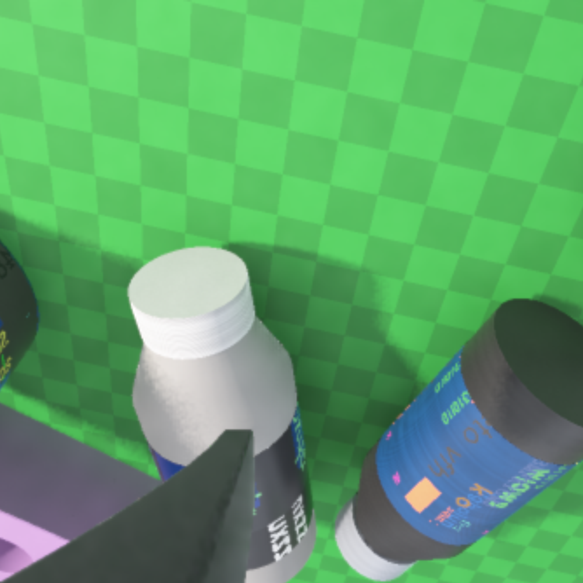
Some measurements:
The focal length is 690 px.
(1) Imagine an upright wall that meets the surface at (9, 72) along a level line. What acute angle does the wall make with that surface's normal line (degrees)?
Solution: 0
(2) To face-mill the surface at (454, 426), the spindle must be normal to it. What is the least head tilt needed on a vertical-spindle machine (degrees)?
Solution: 52
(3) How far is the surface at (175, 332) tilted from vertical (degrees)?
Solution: 88
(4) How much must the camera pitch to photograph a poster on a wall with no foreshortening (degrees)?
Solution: 50
